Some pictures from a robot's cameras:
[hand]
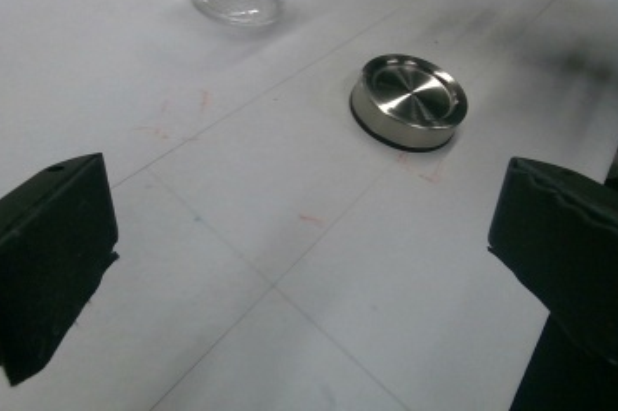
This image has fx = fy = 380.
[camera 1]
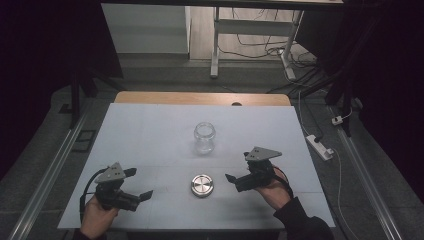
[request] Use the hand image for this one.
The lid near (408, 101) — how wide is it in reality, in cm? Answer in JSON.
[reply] {"result_cm": 6.6}
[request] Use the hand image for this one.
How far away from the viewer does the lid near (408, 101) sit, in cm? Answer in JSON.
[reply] {"result_cm": 23.4}
